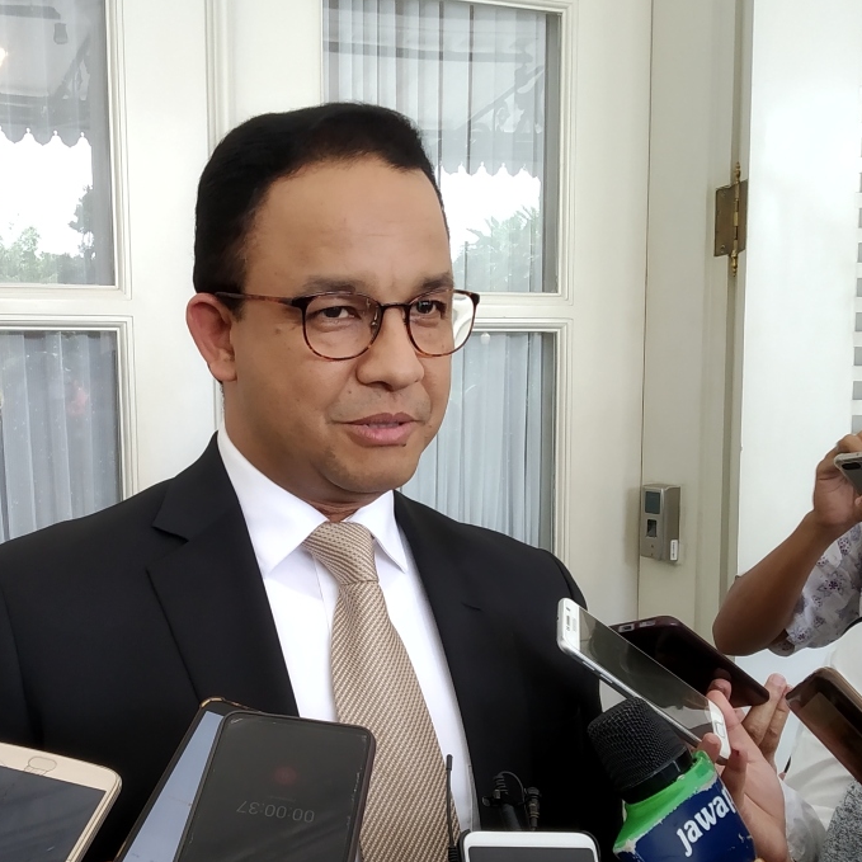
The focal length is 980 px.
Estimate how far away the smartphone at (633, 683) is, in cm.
70.8
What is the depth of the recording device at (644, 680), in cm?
70.8
